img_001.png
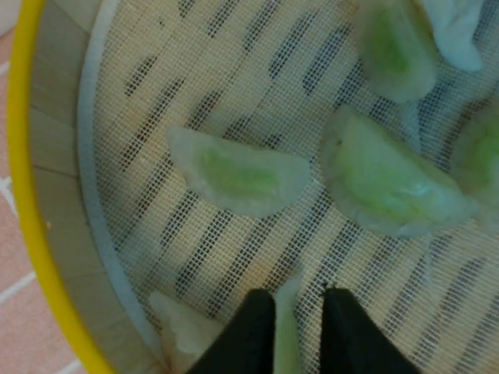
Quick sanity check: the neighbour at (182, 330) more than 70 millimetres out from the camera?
Yes
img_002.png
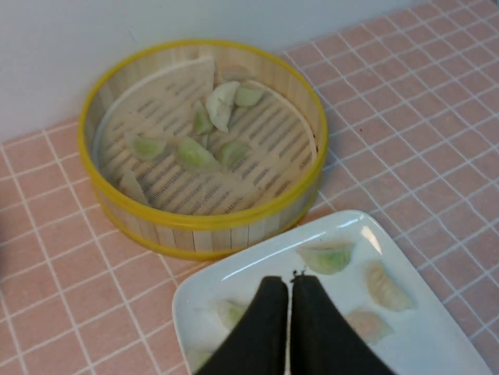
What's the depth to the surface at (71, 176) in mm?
522
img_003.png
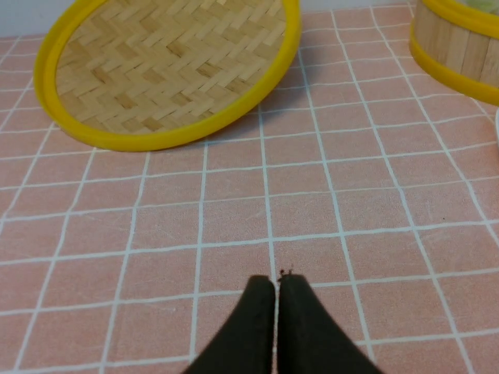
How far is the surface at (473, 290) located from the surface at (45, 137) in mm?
350
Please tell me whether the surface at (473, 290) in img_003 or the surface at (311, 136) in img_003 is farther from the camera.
surface at (311, 136) in img_003
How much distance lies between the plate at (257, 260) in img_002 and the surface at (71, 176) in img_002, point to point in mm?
225
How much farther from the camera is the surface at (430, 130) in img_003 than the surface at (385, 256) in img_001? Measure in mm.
224
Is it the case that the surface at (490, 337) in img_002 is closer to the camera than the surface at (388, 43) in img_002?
Yes
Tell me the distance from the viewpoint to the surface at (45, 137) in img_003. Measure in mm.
409
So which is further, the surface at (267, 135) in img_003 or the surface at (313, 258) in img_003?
surface at (267, 135) in img_003
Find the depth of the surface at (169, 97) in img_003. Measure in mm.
422
